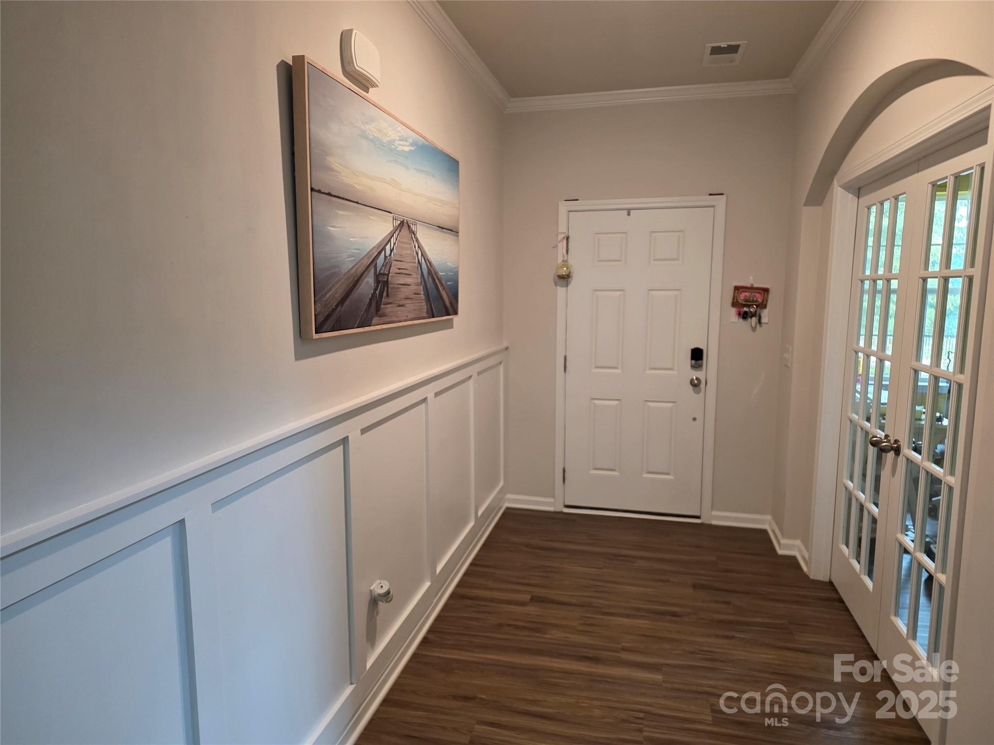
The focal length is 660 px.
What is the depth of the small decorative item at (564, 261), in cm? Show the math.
Edge pixels: (568, 234), (562, 281)
Actual span ≈ 31.2 cm
Span in pixels = √((568 - 562)² + (281 - 234)²) = 47 px
Distance from the camera = focal length × actual span / span in pixels = 660 × 31.2 / 47 = 438.1 cm
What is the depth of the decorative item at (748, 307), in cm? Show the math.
Edge pixels: (752, 284), (752, 329)
Actual span ≈ 27.8 cm
Span in pixels = 329 - 284 = 45 px
Distance from the camera = focal length × actual span / span in pixels = 660 × 27.8 / 45 = 407.7 cm
